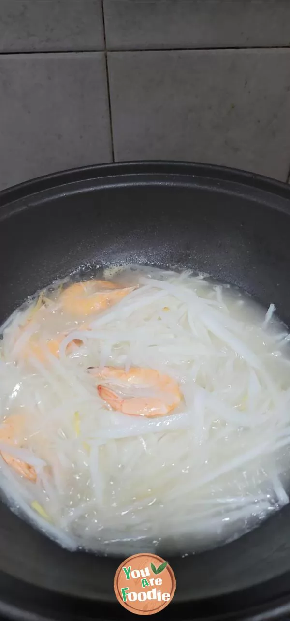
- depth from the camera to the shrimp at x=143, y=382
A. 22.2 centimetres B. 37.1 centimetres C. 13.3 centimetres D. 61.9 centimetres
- B
